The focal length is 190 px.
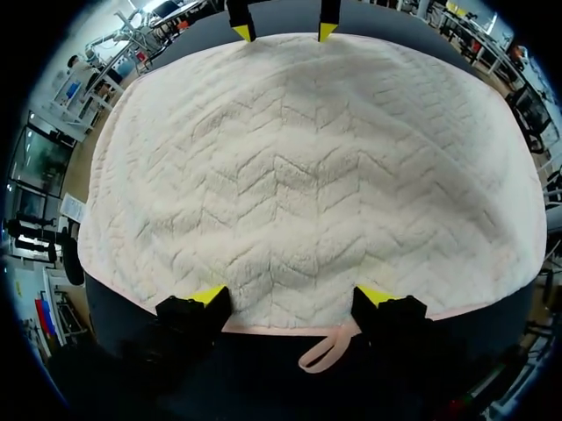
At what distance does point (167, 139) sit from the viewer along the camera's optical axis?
13.3 cm

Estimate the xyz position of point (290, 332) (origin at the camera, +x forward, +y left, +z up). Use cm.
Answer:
(10.0, -0.1, -7.2)

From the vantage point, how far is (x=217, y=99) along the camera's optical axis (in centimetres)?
13.3

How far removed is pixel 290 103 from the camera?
0.400 feet

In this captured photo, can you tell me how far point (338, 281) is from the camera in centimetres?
10.3

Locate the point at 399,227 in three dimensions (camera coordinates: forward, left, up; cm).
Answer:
(10.3, -6.9, -0.6)

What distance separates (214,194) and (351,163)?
9.3cm

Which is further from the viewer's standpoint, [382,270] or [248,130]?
[248,130]

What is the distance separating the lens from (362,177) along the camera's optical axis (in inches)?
4.32

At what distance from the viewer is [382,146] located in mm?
109

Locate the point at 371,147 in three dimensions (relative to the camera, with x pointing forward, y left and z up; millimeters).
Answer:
(110, -56, 47)

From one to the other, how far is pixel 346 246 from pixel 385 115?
0.341ft

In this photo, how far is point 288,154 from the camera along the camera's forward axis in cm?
11.5

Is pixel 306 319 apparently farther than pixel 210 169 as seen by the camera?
No

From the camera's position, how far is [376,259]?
0.334 feet

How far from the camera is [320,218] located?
0.358 feet

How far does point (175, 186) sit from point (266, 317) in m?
0.116

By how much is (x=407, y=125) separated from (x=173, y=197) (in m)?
0.190

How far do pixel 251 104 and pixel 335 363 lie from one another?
19.8 cm

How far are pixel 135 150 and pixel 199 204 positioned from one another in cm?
12.2
